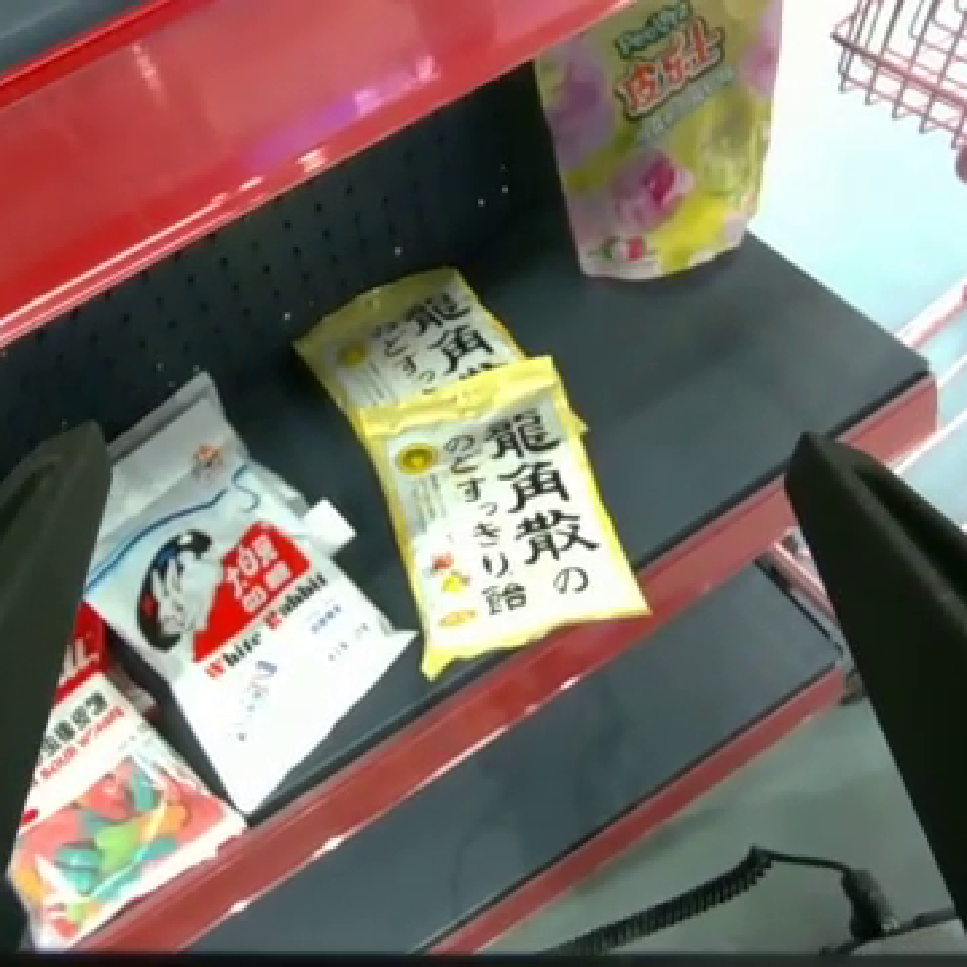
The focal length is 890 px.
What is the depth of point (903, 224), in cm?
121.1
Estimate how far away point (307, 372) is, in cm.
64.7
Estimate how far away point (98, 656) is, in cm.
50.8
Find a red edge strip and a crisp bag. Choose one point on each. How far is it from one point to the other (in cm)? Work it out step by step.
Red edge strip: at (170, 917), depth ≈ 49.0 cm
Crisp bag: at (506, 535), depth ≈ 52.7 cm
Difference across the image ≈ 28.2 cm
Depth difference = 52.7 − 49.0 = 3.7 cm
Distance = √(difference across the image² + depth difference²) = √(28.2² + 3.7²) = 28.4 cm
